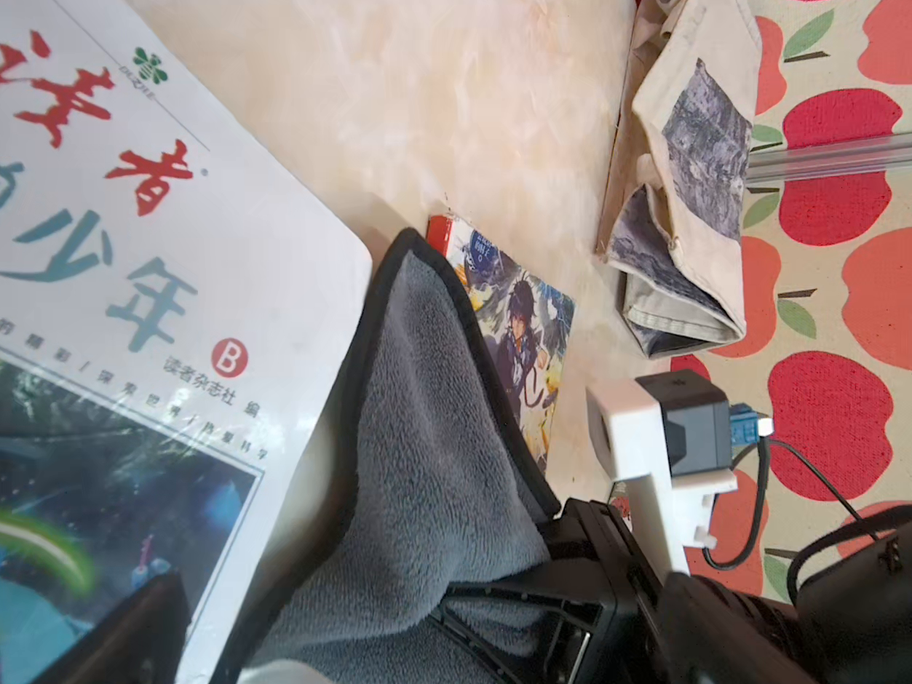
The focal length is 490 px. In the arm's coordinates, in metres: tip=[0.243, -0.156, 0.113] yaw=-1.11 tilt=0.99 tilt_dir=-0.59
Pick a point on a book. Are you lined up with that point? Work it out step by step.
Book: at (525, 314)
Spot straight below the gripper: (220, 500)
Offset right in the image ≈ 0.212 m
Offset up in the image ≈ 0.043 m
Image right, in the arm's axes = (cos(yaw), sin(yaw)) = (cos(-1.11), sin(-1.11)) = (0.445, -0.896)
Image up, in the arm's axes = (-sin(yaw), cos(yaw)) = (0.896, 0.445)
Move = offset right × image right + offset up × image up = 0.212 × (0.445, -0.896) + 0.043 × (0.896, 0.445) = (0.133, -0.171) m
New position = tip + move = (0.243, -0.156) + (0.133, -0.171) = (0.376, -0.327) m
Distance to move = √(0.133² + (-0.171)²) = 0.217 m
Lined up (within 0.02 m)? 0.217 ≥ 0.02, so no
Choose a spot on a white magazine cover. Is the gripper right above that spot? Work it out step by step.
White magazine cover: at (49, 290)
Spot straight below the gripper: (220, 500)
Offset right in the image ≈ -0.036 m
Offset up in the image ≈ 0.056 m
Image right, in the arm's axes = (cos(yaw), sin(yaw)) = (cos(-1.11), sin(-1.11)) = (0.445, -0.896)
Image up, in the arm's axes = (-sin(yaw), cos(yaw)) = (0.896, 0.445)
Move = offset right × image right + offset up × image up = -0.036 × (0.445, -0.896) + 0.056 × (0.896, 0.445) = (0.034, 0.057) m
New position = tip + move = (0.243, -0.156) + (0.034, 0.057) = (0.277, -0.099) m
Distance to move = √(0.034² + 0.057²) = 0.066 m
Lined up (within 0.02 m)? 0.066 ≥ 0.02, so no
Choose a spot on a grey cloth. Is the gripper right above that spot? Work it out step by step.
Grey cloth: at (442, 514)
Spot straight below the gripper: (220, 500)
Offset right in the image ≈ 0.077 m
Offset up in the image ≈ -0.024 m
Image right, in the arm's axes = (cos(yaw), sin(yaw)) = (cos(-1.11), sin(-1.11)) = (0.445, -0.896)
Image up, in the arm's axes = (-sin(yaw), cos(yaw)) = (0.896, 0.445)
Move = offset right × image right + offset up × image up = 0.077 × (0.445, -0.896) + (-0.024) × (0.896, 0.445) = (0.013, -0.080) m
New position = tip + move = (0.243, -0.156) + (0.013, -0.080) = (0.256, -0.236) m
Distance to move = √(0.013² + (-0.080)²) = 0.081 m
Lined up (within 0.02 m)? 0.081 ≥ 0.02, so no
